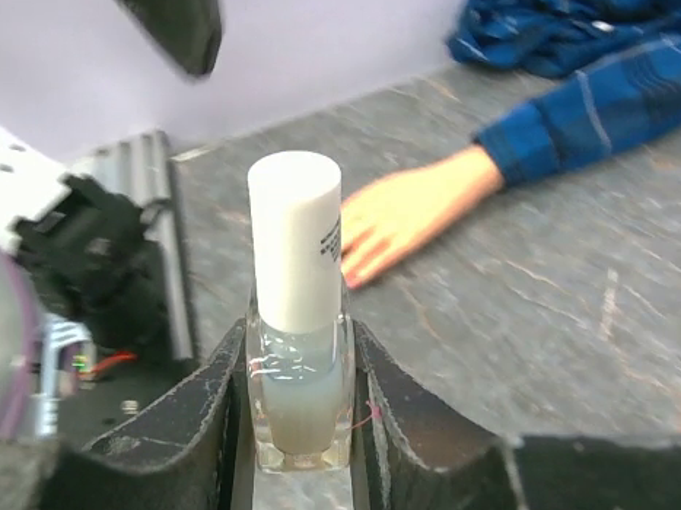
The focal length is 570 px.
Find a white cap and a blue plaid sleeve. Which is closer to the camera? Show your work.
White cap: at (293, 185), depth ≈ 9.2 cm
Blue plaid sleeve: at (651, 88), depth ≈ 49.8 cm
Compare the depths: 9.2 < 49.8
Closer to the camera: white cap
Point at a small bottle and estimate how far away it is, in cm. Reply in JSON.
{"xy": [301, 331], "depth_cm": 10.8}
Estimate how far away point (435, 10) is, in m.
0.708
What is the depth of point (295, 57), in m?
0.703
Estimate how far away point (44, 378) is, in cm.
48.9
